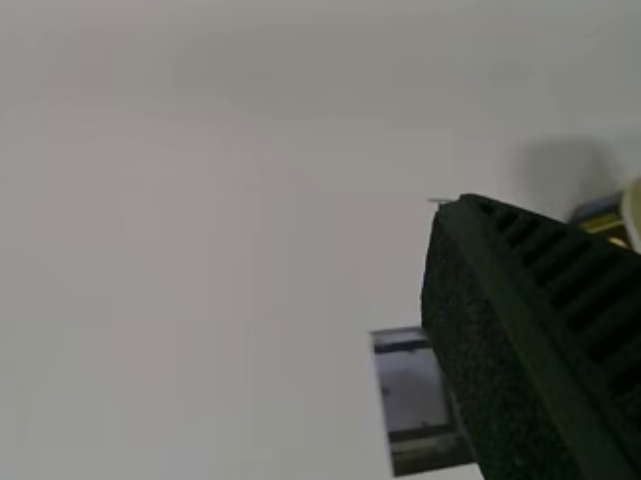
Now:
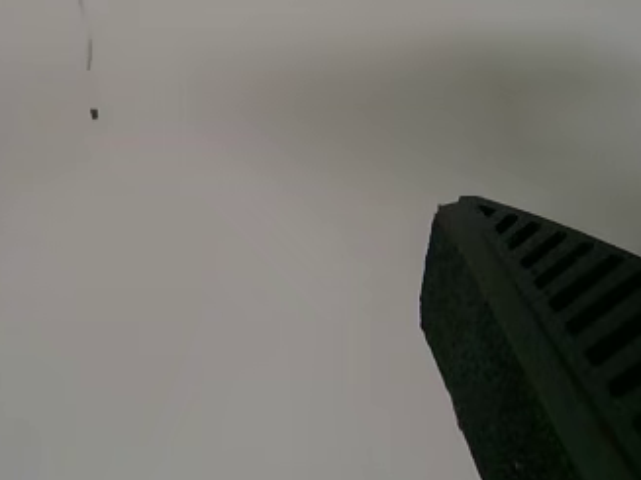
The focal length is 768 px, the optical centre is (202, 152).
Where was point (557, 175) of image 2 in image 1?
[446, 99]
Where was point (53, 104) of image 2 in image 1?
out of view
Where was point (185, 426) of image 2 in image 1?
[26, 396]
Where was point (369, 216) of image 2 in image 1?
[240, 148]
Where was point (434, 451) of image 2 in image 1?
[309, 407]
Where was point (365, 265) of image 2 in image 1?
[235, 204]
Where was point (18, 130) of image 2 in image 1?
out of view
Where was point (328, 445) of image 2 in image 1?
[192, 408]
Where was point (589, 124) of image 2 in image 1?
[480, 43]
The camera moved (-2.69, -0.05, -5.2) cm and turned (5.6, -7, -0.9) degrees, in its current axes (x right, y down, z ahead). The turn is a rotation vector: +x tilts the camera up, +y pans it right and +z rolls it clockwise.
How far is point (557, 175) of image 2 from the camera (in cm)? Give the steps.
Same point in image 1: (446, 99)
Lens distortion: small
Without the rotation = (446, 99) rotated by (-5.6, 7, 0.9) degrees = (554, 178)
Parallax in x = 554 - 557 = -3 px, too small to triangulate
Depth by eye ≈ 41.4 cm
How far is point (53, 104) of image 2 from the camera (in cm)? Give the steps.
Same point in image 1: out of view, so can't triangulate
Depth by eye ≈ 40.8 cm
